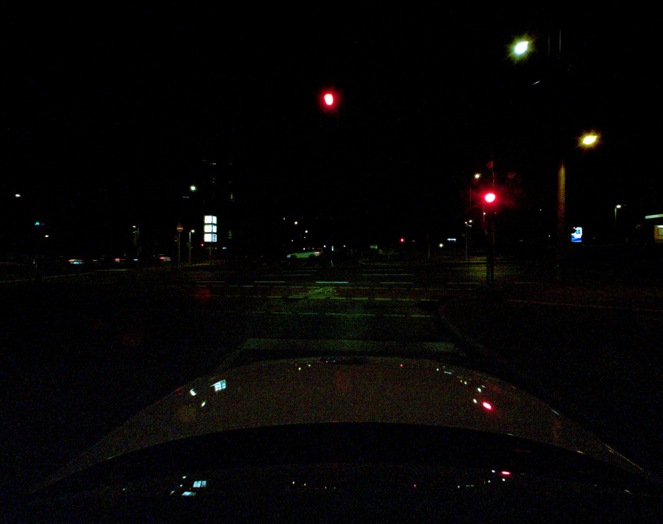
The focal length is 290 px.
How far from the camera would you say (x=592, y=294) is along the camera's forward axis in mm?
8145

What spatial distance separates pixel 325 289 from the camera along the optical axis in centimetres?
1103

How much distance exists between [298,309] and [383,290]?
425cm

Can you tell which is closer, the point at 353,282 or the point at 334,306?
the point at 334,306

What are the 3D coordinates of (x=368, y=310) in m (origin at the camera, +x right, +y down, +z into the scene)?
(0.94, 1.20, 7.39)

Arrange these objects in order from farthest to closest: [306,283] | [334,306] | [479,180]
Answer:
[479,180] > [306,283] > [334,306]

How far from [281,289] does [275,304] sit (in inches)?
120

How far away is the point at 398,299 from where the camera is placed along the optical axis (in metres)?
8.97

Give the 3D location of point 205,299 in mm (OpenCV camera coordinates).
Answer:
(-3918, 1135, 9176)

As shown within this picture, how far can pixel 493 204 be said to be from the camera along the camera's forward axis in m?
8.28

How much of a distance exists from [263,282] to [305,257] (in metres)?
26.6

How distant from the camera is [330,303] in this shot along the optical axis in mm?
8245

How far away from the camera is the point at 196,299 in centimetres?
910

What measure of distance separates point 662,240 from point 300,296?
43.1 meters

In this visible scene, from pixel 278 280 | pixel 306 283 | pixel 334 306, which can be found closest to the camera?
pixel 334 306

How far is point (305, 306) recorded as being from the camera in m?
7.96

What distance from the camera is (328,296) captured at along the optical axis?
30.8 ft

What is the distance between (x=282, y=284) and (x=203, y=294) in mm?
3563

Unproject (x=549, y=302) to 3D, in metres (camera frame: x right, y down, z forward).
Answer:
(5.79, 1.06, 7.62)

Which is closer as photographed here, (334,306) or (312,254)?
(334,306)

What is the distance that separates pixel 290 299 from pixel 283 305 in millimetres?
754

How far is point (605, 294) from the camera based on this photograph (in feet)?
26.7
